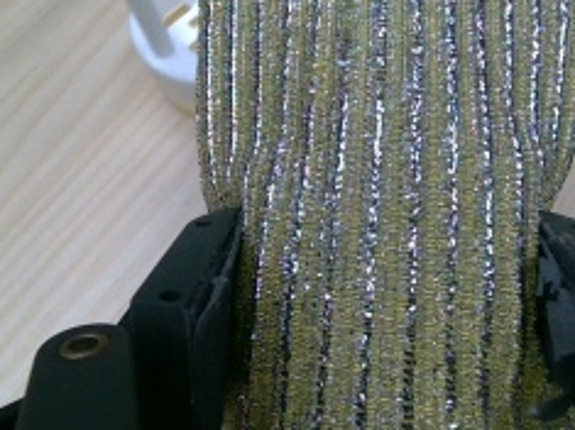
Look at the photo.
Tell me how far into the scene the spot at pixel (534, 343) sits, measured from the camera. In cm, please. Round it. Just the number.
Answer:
8
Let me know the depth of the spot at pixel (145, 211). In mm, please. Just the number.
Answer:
198
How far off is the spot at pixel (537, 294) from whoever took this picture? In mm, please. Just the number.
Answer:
83
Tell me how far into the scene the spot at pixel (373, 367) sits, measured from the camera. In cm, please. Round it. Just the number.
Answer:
8
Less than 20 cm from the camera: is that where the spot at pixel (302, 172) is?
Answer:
yes
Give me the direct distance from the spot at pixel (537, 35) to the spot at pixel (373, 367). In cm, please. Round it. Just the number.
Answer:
7
